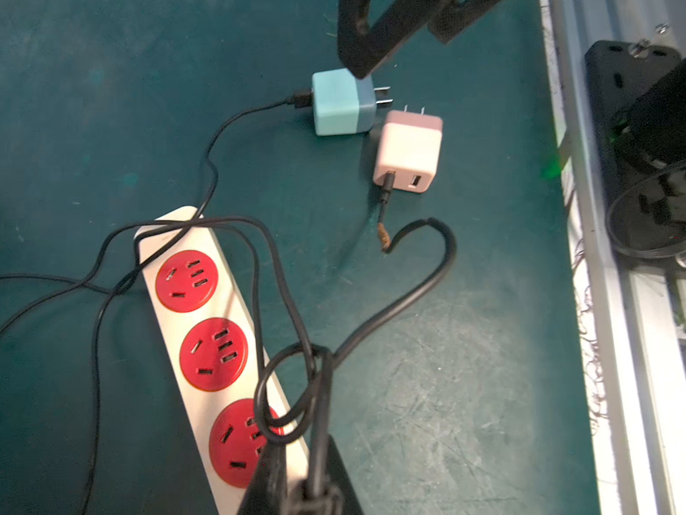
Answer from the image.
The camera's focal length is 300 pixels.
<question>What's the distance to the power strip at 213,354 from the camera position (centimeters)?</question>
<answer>Approximately 15.7cm.</answer>
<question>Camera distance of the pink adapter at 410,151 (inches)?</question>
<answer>I'd say 7.8in.</answer>
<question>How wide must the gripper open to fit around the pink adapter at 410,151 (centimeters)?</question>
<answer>Somewhere near 4.0cm.</answer>
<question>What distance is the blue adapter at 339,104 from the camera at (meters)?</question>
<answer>Somewhere near 0.213m.</answer>
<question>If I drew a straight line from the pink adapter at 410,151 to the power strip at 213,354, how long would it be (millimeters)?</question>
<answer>I get 171mm.</answer>
